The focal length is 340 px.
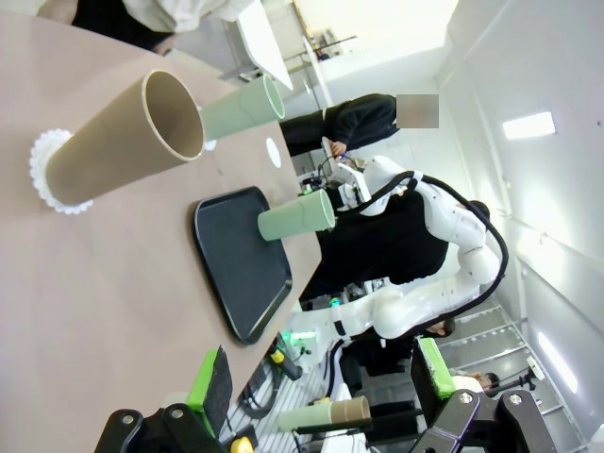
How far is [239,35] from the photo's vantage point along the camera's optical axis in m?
1.203

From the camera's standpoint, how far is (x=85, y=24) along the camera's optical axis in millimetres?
538

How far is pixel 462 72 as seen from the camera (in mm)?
3774

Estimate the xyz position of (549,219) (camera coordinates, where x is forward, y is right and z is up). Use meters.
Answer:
(2.814, 2.505, 0.129)

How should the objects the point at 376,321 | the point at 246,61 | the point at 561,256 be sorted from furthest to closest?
the point at 561,256, the point at 246,61, the point at 376,321

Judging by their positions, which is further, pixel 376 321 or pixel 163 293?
pixel 376 321

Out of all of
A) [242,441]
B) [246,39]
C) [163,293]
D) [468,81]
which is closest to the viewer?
[163,293]

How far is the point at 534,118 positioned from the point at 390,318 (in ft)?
9.325

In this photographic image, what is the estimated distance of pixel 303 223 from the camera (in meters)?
0.732

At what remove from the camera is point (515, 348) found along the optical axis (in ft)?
11.662

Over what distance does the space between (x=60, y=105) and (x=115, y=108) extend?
0.509ft

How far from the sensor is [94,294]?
313mm

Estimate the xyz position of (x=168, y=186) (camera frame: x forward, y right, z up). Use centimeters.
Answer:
(49.2, -19.8, 6.9)

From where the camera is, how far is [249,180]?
0.799m

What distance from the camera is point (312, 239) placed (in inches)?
47.22

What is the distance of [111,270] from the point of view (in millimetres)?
347

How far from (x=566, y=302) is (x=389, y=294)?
9.896 feet

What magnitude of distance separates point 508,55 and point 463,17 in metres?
0.933

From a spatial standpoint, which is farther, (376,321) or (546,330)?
(546,330)

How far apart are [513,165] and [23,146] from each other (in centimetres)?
409.5

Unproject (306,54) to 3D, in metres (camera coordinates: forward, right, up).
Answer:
(3.620, 0.077, 2.054)

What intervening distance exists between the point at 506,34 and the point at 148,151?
3616 mm
